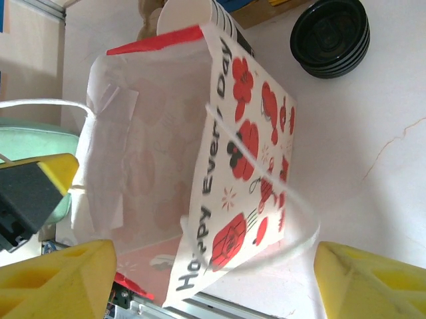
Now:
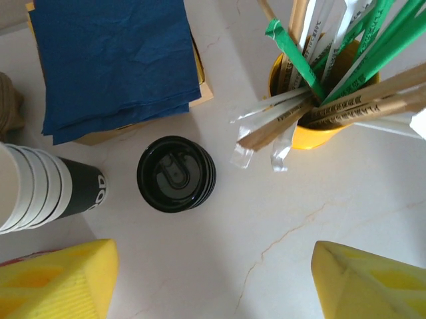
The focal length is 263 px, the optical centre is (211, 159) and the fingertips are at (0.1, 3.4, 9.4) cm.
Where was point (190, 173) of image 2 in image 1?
[344, 37]
